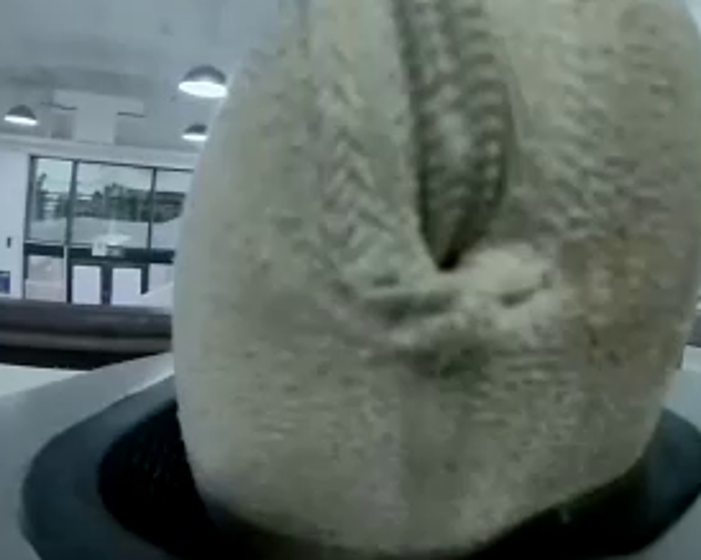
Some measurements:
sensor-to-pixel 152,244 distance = 6.0 metres
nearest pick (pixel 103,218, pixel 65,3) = pixel 65,3
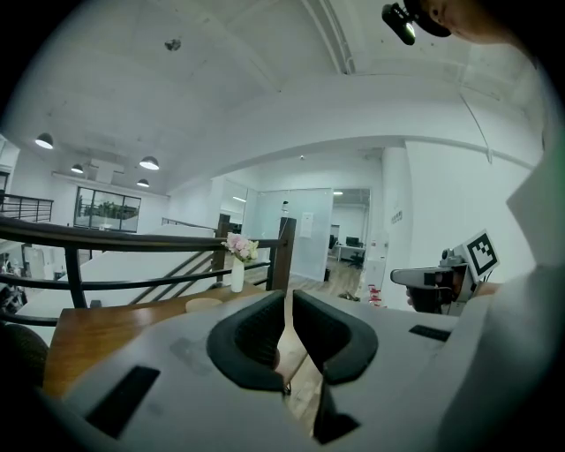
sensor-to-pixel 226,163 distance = 2.2 metres
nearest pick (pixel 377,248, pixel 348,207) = pixel 377,248
